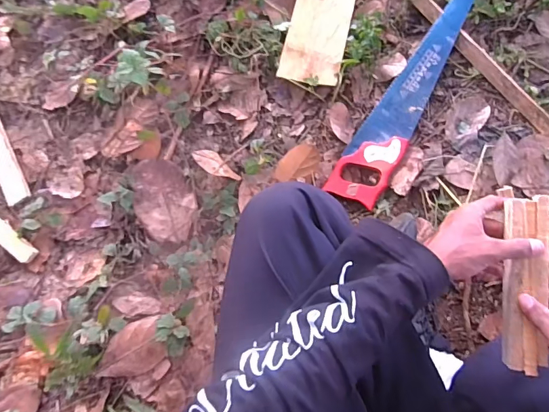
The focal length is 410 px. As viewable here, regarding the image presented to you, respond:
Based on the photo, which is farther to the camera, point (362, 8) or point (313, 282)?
point (362, 8)

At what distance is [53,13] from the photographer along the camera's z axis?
0.850m

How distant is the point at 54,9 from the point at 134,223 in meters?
0.463

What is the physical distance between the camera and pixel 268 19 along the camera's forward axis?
743 millimetres

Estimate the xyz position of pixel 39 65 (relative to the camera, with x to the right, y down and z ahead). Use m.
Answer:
(-0.447, -0.280, 0.860)

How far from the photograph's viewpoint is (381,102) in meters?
0.692

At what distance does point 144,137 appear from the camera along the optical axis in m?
0.759

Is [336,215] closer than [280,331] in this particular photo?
No

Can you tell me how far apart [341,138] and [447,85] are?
0.211 m

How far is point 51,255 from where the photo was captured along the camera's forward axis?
0.751 meters

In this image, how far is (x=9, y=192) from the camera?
794 mm

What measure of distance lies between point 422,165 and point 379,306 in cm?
32.1

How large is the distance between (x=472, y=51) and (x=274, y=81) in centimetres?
35.9

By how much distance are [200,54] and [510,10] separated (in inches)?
22.55

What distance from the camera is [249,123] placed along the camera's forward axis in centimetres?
74.2

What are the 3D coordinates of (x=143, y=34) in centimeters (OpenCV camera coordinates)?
(-24.0, -32.4, 79.0)

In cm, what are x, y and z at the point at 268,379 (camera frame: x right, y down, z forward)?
(0.0, 14.6, 38.6)

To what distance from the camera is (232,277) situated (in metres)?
0.488

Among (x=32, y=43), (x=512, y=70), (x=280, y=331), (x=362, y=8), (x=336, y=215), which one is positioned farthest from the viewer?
(x=32, y=43)

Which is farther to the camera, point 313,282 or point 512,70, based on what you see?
point 512,70

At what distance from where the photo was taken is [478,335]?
1.990 ft

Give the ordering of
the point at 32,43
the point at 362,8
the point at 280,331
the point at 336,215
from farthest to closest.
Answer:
the point at 32,43, the point at 362,8, the point at 336,215, the point at 280,331

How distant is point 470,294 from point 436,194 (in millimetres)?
160
